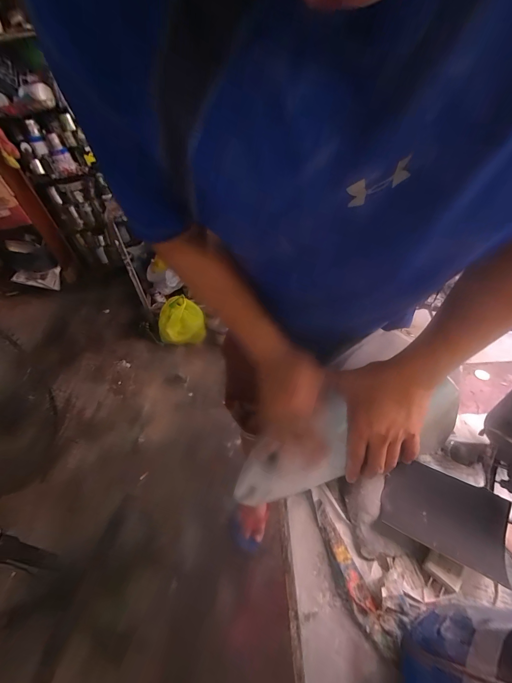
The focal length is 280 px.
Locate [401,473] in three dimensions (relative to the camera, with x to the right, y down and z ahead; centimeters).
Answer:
(21.3, 19.3, 40.6)

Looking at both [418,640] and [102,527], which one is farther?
[102,527]

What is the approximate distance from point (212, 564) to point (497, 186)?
1172 millimetres

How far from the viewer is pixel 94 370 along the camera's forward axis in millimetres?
1523

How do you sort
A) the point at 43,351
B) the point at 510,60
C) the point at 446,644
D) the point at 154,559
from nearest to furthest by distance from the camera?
the point at 510,60
the point at 446,644
the point at 154,559
the point at 43,351

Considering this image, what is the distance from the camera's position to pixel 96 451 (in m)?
1.199

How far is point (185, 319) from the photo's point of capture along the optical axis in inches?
60.03

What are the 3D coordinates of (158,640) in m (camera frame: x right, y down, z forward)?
(-0.283, 0.870, 0.808)

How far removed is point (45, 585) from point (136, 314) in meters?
1.363

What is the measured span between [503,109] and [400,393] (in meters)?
0.271

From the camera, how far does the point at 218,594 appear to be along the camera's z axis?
34.40 inches

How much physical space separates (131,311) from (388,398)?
185.2cm

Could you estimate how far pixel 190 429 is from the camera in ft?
4.236

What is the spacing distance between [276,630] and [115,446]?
2.830 ft

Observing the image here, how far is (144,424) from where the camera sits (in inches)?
50.19

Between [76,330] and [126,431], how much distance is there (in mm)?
898

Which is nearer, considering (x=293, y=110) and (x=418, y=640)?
(x=293, y=110)

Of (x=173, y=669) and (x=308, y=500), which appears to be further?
(x=173, y=669)

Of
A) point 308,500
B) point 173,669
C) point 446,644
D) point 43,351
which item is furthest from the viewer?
point 43,351

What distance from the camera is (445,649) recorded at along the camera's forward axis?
11.07 inches

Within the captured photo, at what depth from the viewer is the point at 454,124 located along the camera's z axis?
155 mm

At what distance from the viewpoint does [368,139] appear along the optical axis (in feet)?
0.538

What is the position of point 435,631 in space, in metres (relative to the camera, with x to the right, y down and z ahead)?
(0.190, 0.308, 0.295)
